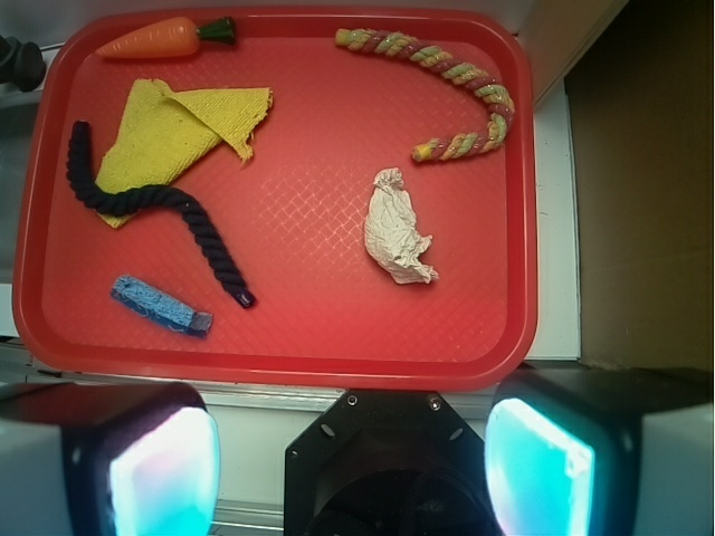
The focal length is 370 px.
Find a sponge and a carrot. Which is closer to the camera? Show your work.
Sponge: at (160, 305), depth ~ 25.6 cm
Carrot: at (158, 37), depth ~ 28.4 cm
Depths: 25.6 < 28.4
Closer: sponge
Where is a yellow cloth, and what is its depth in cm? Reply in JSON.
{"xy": [169, 134], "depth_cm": 28.3}
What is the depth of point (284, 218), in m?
0.28
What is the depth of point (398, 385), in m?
0.26
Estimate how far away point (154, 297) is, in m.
0.26
